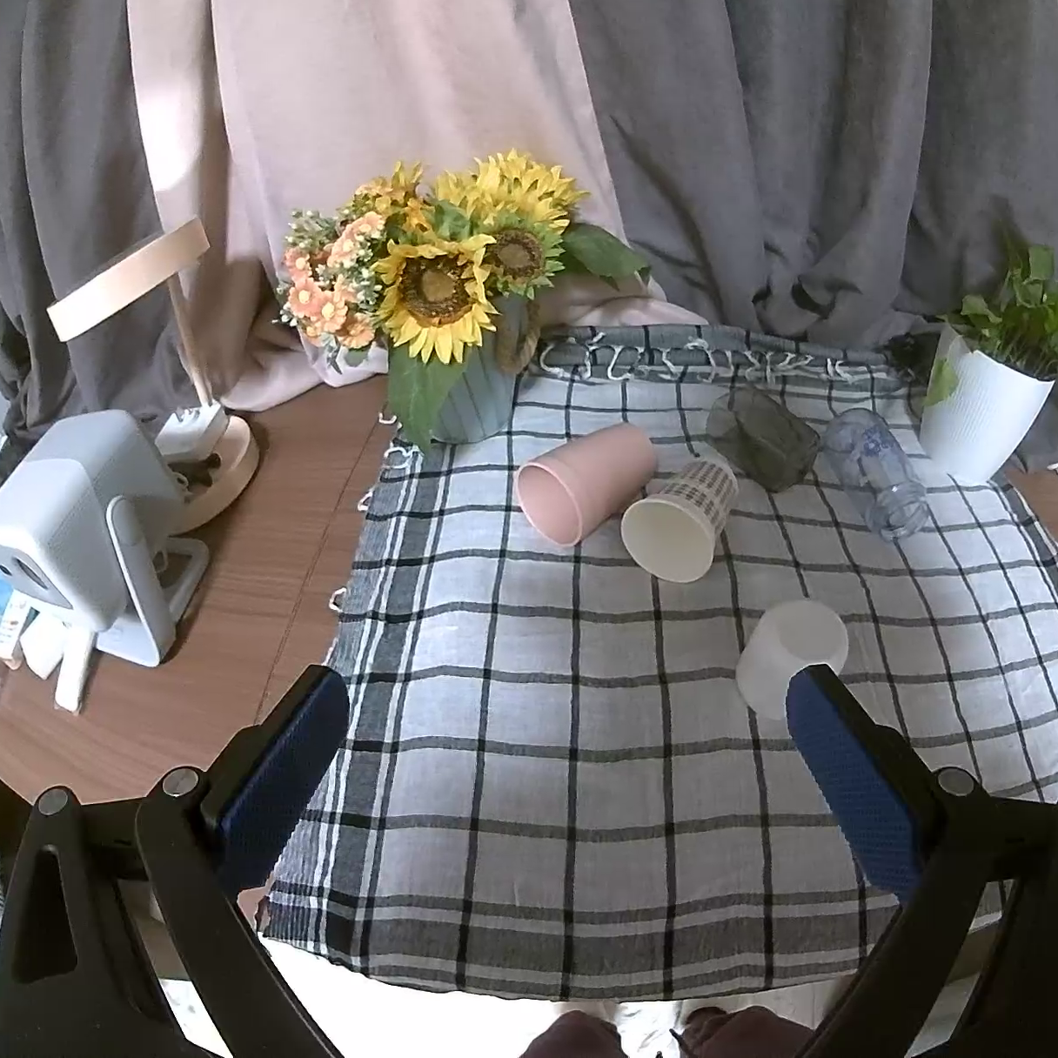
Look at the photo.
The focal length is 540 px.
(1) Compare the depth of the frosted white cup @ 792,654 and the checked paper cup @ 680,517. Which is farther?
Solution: the checked paper cup
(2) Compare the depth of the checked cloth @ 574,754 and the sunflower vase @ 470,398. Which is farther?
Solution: the sunflower vase
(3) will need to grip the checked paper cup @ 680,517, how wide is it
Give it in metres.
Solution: 0.067 m
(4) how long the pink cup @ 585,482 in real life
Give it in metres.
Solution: 0.121 m
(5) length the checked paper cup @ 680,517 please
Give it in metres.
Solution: 0.102 m
